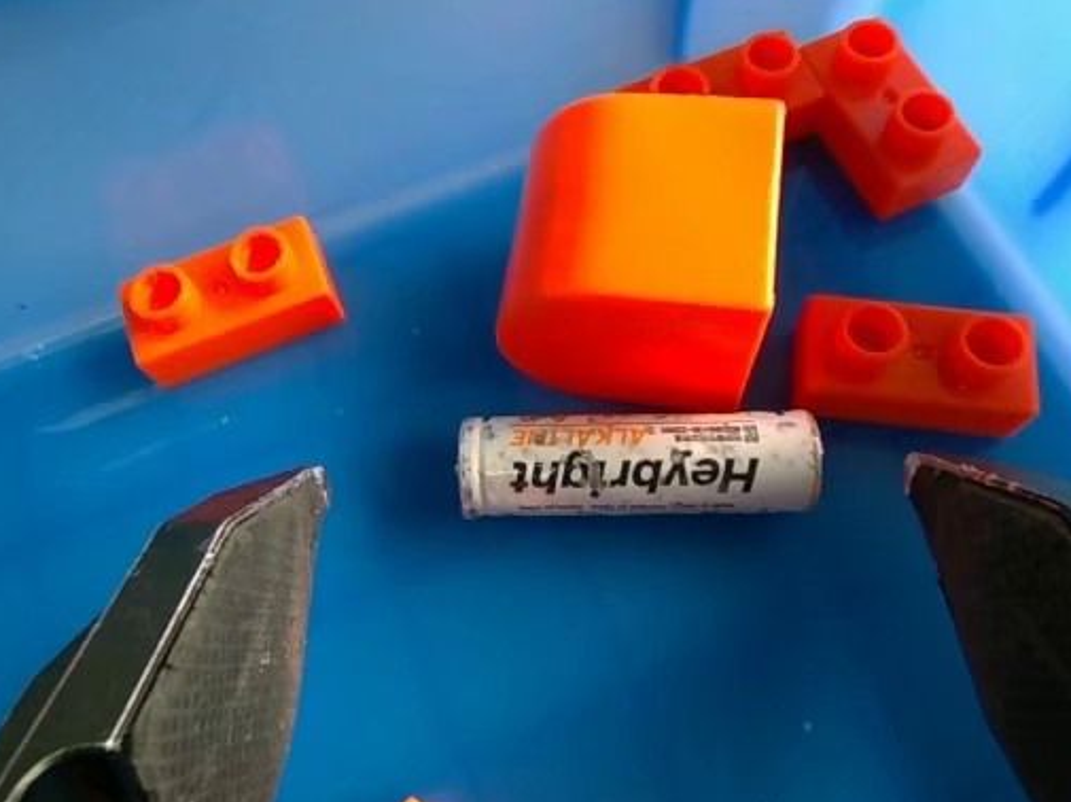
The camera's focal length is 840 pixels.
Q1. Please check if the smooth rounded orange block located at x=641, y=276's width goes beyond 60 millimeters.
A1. no

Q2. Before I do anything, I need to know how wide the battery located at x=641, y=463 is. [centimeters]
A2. About 1.3 centimeters, judging by the image.

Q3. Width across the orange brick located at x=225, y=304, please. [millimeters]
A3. About 17 millimeters across.

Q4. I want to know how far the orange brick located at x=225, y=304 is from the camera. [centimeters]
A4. I'd say 12.7 centimeters.

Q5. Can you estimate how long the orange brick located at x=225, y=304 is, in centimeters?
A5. close to 3.1 centimeters

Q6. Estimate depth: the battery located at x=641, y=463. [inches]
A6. The battery located at x=641, y=463 sits about 4.3 inches away.

